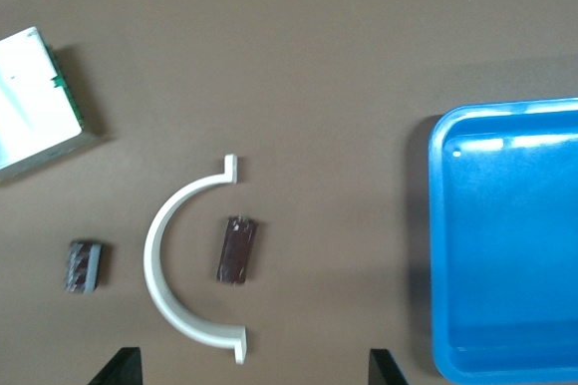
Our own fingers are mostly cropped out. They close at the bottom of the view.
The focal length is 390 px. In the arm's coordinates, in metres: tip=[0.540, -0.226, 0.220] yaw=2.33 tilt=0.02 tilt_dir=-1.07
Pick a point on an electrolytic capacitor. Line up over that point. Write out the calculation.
Electrolytic capacitor: pixel (241, 228)
Spot straight below the gripper: (273, 266)
Offset right in the image ≈ -0.029 m
Offset up in the image ≈ 0.041 m
Image right, in the arm's axes = (cos(yaw), sin(yaw)) = (cos(2.33), sin(2.33)) = (-0.688, 0.725)
Image up, in the arm's axes = (-sin(yaw), cos(yaw)) = (-0.725, -0.688)
Move = offset right × image right + offset up × image up = -0.029 × (-0.688, 0.725) + 0.041 × (-0.725, -0.688) = (-0.010, -0.049) m
New position = tip + move = (0.540, -0.226) + (-0.010, -0.049) = (0.530, -0.275) m
Distance to move = √((-0.010)² + (-0.049)²) = 0.050 m
Already lined up (within 0.02 m)? 0.050 ≥ 0.02, so no
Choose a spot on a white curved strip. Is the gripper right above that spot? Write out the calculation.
White curved strip: pixel (223, 336)
Spot straight below the gripper: (273, 266)
Offset right in the image ≈ -0.050 m
Offset up in the image ≈ -0.066 m
Image right, in the arm's axes = (cos(yaw), sin(yaw)) = (cos(2.33), sin(2.33)) = (-0.688, 0.725)
Image up, in the arm's axes = (-sin(yaw), cos(yaw)) = (-0.725, -0.688)
Move = offset right × image right + offset up × image up = -0.050 × (-0.688, 0.725) + (-0.066) × (-0.725, -0.688) = (0.082, 0.009) m
New position = tip + move = (0.540, -0.226) + (0.082, 0.009) = (0.622, -0.217) m
Distance to move = √(0.082² + 0.009²) = 0.082 m
Lined up (within 0.02 m)? 0.082 ≥ 0.02, so no
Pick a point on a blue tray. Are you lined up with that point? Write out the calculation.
Blue tray: pixel (511, 165)
Spot straight below the gripper: (273, 266)
Offset right in the image ≈ 0.232 m
Offset up in the image ≈ 0.097 m
Image right, in the arm's axes = (cos(yaw), sin(yaw)) = (cos(2.33), sin(2.33)) = (-0.688, 0.725)
Image up, in the arm's axes = (-sin(yaw), cos(yaw)) = (-0.725, -0.688)
Move = offset right × image right + offset up × image up = 0.232 × (-0.688, 0.725) + 0.097 × (-0.725, -0.688) = (-0.230, 0.101) m
New position = tip + move = (0.540, -0.226) + (-0.230, 0.101) = (0.310, -0.125) m
Distance to move = √((-0.230)² + 0.101²) = 0.251 m
Lined up (within 0.02 m)? 0.251 ≥ 0.02, so no
